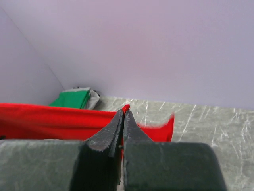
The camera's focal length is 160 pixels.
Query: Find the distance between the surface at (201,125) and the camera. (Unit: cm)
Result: 67.5 centimeters
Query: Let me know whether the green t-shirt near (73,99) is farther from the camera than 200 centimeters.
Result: no
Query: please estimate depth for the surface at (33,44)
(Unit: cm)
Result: 82.0 centimeters
